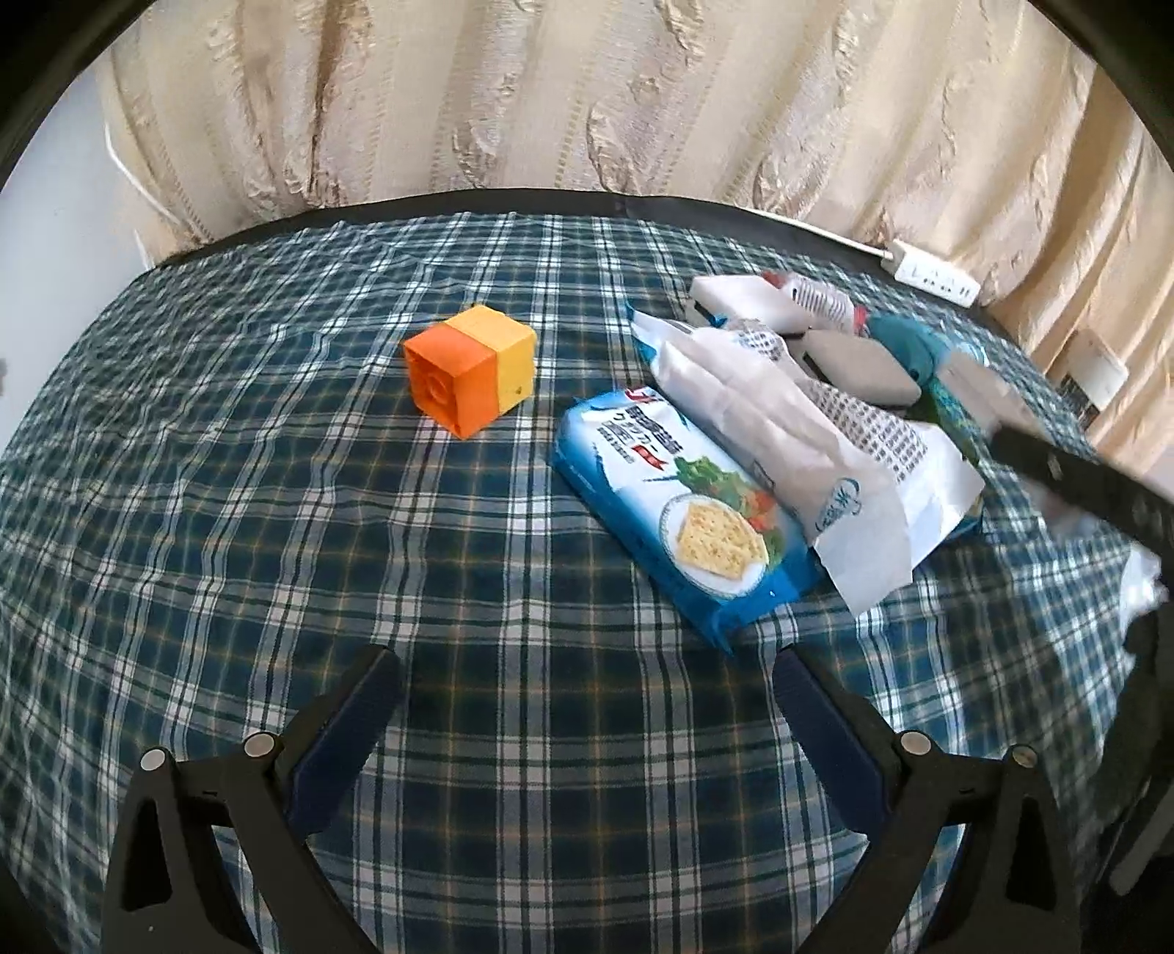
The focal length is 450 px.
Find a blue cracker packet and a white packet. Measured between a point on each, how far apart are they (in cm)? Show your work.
Blue cracker packet: at (715, 541), depth ~ 11.9 cm
White packet: at (727, 389), depth ~ 13.9 cm
Offset across the image ~ 5.0 cm
Depth offset = 13.9 - 11.9 = 2.0 cm
Straight-line distance = sqrt(offset across the image**2 + depth offset**2) = sqrt(5.0**2 + 2.0**2) = 5.4 cm
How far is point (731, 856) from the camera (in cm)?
9.1
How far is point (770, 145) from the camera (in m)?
0.297
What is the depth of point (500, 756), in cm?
10.3
